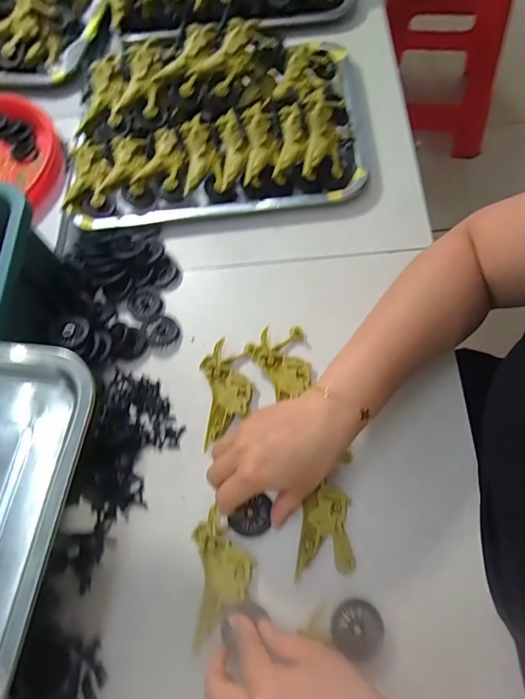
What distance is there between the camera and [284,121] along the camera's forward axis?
1.578ft

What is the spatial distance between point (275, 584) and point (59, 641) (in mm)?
177

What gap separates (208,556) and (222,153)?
0.42 m

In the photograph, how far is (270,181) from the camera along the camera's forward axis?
1.563ft

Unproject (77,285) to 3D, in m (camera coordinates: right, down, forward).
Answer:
(-0.192, -0.067, 0.447)

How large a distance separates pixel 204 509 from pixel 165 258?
0.27m

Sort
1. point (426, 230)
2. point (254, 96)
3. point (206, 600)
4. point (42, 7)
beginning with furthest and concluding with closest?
point (42, 7)
point (254, 96)
point (426, 230)
point (206, 600)

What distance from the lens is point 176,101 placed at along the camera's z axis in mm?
501

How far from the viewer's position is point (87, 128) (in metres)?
0.53

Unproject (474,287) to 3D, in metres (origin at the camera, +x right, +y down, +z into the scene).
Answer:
(0.169, -0.049, 0.343)

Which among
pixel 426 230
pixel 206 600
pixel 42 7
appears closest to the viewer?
pixel 206 600

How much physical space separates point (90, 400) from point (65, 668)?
0.699ft

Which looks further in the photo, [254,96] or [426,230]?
[254,96]

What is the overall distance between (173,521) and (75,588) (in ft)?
0.30

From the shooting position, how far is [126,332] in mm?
438

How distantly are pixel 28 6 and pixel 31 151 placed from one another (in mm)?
186

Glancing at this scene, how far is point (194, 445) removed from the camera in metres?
0.40

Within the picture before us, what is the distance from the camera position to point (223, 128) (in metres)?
0.48

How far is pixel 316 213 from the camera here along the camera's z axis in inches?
18.59

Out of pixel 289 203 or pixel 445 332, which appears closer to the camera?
pixel 445 332

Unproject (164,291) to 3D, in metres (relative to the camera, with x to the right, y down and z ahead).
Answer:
(-0.106, -0.063, 0.463)

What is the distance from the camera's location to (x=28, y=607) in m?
0.27

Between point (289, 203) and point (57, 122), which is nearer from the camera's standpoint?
point (289, 203)
